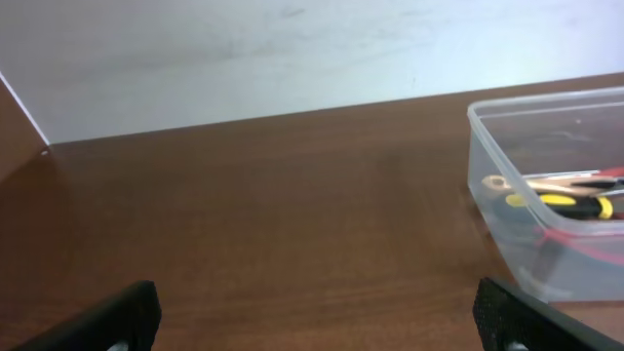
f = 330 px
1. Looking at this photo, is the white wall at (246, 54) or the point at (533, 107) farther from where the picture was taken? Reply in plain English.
Between the white wall at (246, 54) and the point at (533, 107), the greater distance from the camera belongs to the white wall at (246, 54).
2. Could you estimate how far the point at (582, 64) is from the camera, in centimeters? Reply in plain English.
The estimated depth of the point at (582, 64) from the camera is 57.0 cm.
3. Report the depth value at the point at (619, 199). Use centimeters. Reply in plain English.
Relative to the camera, the point at (619, 199) sits at a depth of 31.8 cm.
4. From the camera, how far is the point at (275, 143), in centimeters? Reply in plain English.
From where the picture was taken, the point at (275, 143) is about 54.5 cm away.
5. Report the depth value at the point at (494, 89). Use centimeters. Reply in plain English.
The photo places the point at (494, 89) at a depth of 59.4 cm.
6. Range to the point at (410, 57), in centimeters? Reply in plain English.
The distance between the camera and the point at (410, 57) comes out to 57.0 cm.
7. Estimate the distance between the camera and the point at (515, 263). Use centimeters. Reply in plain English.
Along the camera's viewing axis, the point at (515, 263) is 27.7 cm out.
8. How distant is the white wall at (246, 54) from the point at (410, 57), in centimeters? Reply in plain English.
The direct distance between the point at (410, 57) and the white wall at (246, 54) works out to 27.9 cm.
